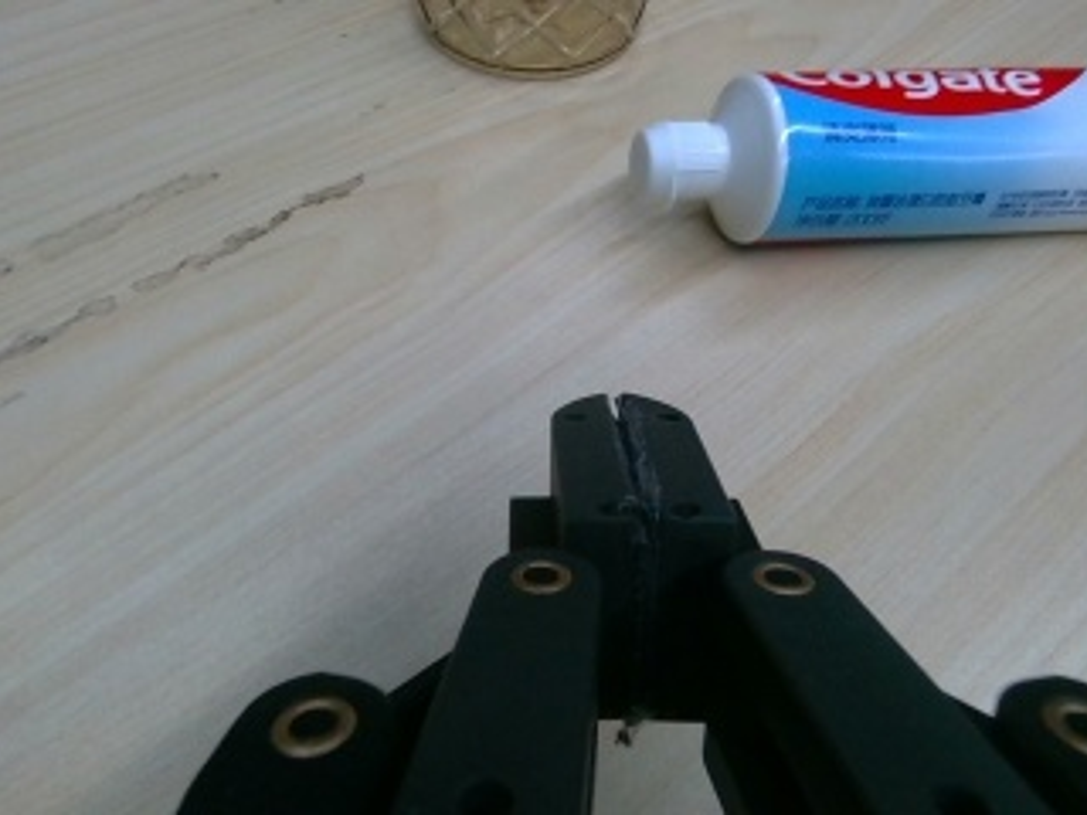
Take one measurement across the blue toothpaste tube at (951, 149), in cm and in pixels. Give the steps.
Physical span ≈ 3.8 cm
Edges: (949, 68), (953, 231)
Apparent span = √((953 − 949)² + (231 − 68)²) = 163 px
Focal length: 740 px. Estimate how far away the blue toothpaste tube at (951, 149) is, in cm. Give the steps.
Depth = focal length × physical span / apparent span = 740 × 3.8 / 163 = 17.3 cm
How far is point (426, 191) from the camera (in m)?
0.19
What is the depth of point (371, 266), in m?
0.17
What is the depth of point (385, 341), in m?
0.17
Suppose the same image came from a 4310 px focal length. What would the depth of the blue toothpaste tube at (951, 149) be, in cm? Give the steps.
Depth = focal length × physical span / apparent span = 4310 × 3.8 / 163 = 100.5 cm
